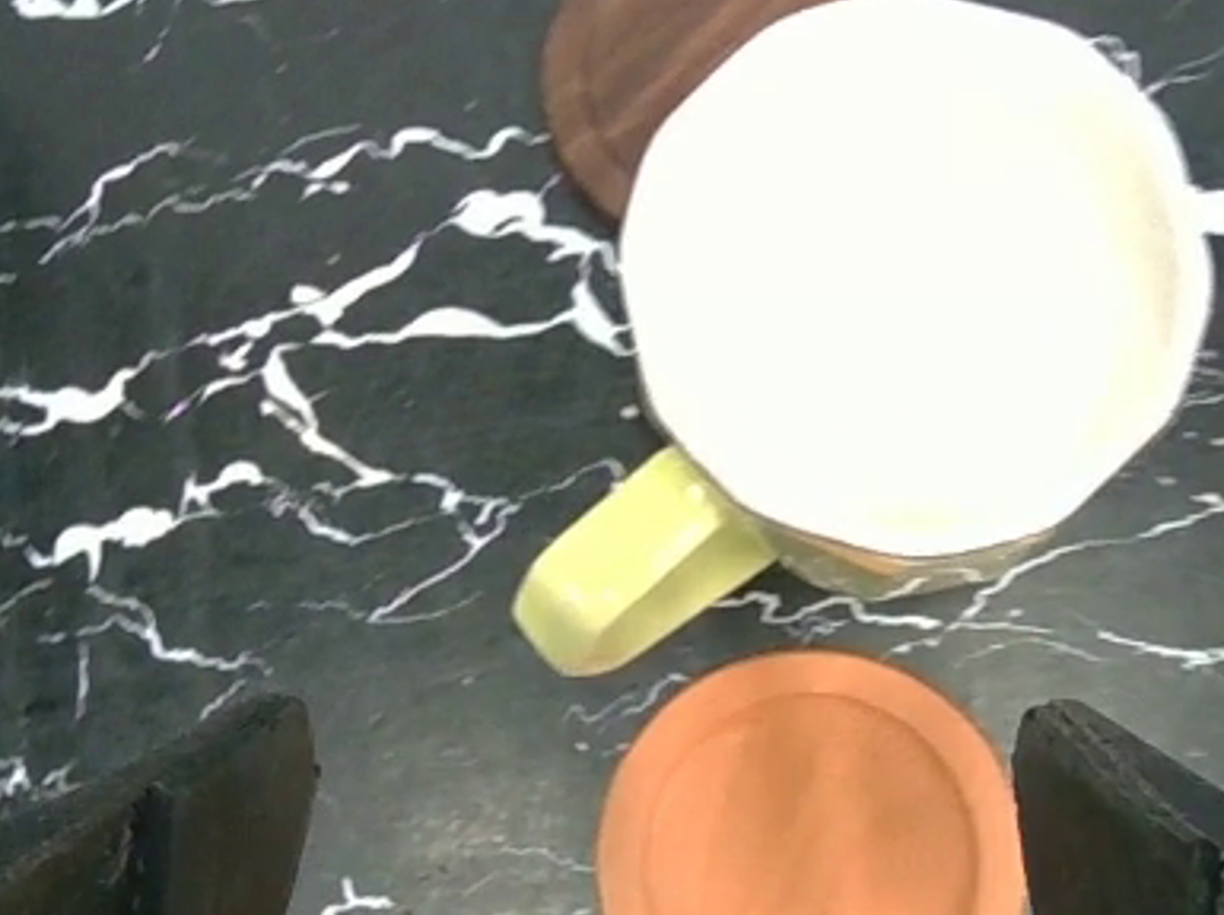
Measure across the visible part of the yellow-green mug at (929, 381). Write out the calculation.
Real size ~ 7.5 cm
Opposite edges: (626, 295), (1142, 442)
Size in the image = sqrt((1142 - 626)**2 + (442 - 295)**2) = 537 px
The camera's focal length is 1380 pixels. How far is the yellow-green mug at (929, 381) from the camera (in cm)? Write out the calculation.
Distance from the camera = focal length * real size / size in the image = 1380 * 7.5 / 537 = 19.3 cm
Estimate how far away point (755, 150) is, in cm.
19.9
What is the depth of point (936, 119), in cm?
19.8
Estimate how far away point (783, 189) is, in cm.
19.8
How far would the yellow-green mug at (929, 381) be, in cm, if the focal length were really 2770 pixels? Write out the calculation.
Distance from the camera = focal length * real size / size in the image = 2770 * 7.5 / 537 = 38.7 cm
